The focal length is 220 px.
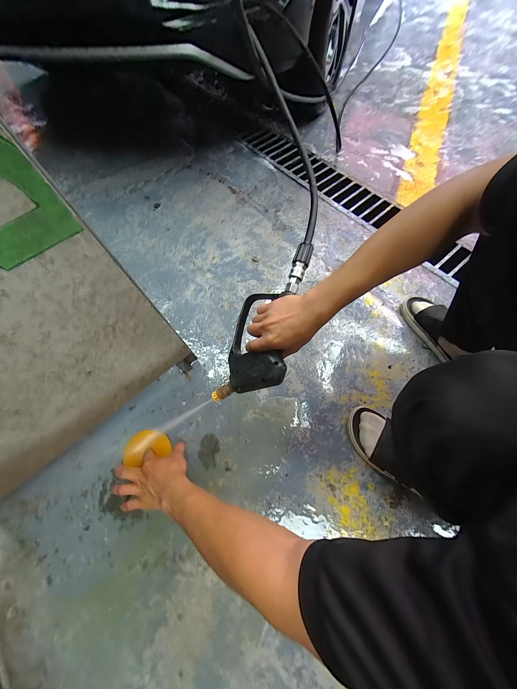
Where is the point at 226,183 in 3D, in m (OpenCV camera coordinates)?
(-0.136, -0.693, 0.953)

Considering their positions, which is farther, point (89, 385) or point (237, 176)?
point (237, 176)

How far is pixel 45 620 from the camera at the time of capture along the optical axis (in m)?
0.40

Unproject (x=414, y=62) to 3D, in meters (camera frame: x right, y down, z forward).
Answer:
(0.940, -1.698, 1.331)

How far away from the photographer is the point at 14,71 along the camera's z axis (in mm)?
1323

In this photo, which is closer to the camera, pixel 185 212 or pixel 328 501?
pixel 328 501

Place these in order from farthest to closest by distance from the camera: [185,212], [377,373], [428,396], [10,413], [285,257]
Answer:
1. [185,212]
2. [285,257]
3. [377,373]
4. [10,413]
5. [428,396]

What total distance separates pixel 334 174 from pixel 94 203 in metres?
1.00

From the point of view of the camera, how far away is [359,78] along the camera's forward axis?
1279 millimetres

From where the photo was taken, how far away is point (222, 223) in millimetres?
839

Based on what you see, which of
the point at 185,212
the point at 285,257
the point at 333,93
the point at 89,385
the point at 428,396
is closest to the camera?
the point at 428,396

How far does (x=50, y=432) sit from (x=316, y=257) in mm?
849

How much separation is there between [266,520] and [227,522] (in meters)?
0.05

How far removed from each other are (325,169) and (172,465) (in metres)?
1.26

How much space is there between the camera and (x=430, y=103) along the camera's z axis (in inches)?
47.05

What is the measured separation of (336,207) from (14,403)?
1.11 metres

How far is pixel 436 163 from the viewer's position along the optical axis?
100.2 centimetres

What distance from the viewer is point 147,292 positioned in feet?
2.29

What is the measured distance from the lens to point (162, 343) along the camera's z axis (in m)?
0.43

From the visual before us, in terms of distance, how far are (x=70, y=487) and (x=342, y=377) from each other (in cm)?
68.1

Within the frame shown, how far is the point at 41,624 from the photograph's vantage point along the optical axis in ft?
1.29

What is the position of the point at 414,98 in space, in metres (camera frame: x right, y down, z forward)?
(0.847, -1.336, 1.199)

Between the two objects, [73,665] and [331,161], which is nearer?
[73,665]
